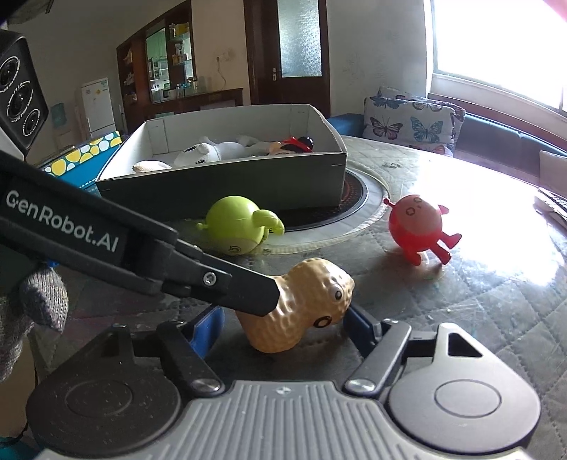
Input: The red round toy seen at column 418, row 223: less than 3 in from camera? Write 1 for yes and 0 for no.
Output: 0
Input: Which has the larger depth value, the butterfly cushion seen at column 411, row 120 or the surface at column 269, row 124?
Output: the butterfly cushion seen at column 411, row 120
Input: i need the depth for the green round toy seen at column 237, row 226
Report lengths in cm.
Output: 19.7 cm
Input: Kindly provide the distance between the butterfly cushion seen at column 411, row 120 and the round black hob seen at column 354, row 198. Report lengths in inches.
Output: 54.8 in
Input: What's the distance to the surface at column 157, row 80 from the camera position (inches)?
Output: 124.9 in
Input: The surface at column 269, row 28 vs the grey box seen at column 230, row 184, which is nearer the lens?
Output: the grey box seen at column 230, row 184
